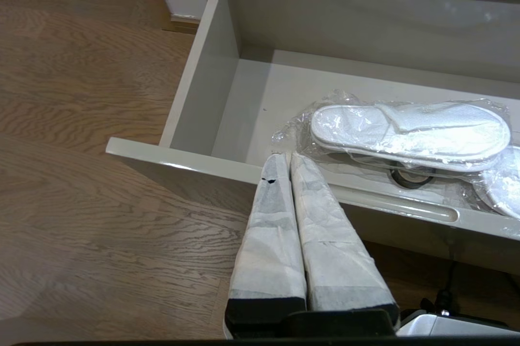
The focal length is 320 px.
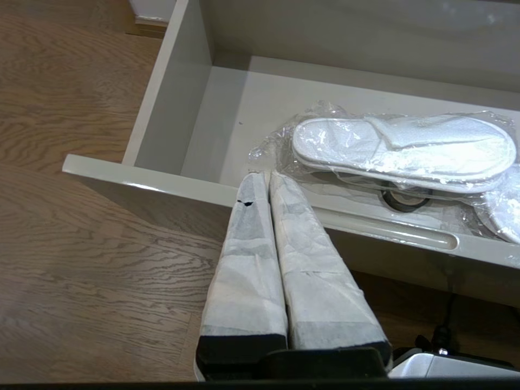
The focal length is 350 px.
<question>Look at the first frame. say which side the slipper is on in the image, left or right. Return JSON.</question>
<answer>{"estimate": "right"}</answer>
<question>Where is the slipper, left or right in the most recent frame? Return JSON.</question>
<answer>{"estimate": "right"}</answer>
